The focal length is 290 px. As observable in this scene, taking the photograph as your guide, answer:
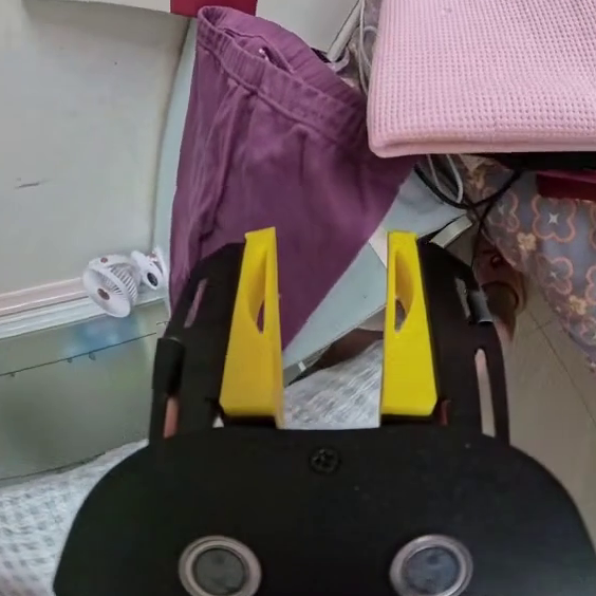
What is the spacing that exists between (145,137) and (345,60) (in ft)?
1.741

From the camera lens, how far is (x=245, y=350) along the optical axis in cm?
7.7

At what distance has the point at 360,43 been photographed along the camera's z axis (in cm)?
39.3

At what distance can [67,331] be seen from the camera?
1026 millimetres

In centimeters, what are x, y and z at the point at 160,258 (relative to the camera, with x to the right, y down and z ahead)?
(-49.1, -12.2, 99.0)

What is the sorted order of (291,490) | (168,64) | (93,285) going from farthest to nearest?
(93,285)
(168,64)
(291,490)

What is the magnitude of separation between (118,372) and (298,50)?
4.054ft

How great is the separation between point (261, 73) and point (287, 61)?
0.032 meters

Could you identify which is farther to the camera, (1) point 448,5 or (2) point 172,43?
(2) point 172,43

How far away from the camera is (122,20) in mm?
333

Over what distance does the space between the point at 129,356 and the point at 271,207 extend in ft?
3.600

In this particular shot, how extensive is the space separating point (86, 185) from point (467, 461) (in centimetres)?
93.7

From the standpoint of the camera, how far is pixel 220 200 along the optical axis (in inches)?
15.71

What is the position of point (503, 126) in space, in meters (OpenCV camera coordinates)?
(0.098, -0.076, 0.101)

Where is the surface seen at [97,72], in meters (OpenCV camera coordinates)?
(-0.435, -0.428, 0.410)

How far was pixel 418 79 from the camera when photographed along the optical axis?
0.116m

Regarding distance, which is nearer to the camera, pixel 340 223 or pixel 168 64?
pixel 340 223

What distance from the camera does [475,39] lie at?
99 mm

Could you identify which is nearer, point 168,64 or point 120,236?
point 168,64

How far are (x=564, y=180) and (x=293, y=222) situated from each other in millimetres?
316

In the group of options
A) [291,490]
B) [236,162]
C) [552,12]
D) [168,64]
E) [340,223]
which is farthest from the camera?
[168,64]

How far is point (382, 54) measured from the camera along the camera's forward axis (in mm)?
126

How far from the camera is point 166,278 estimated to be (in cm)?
98.5
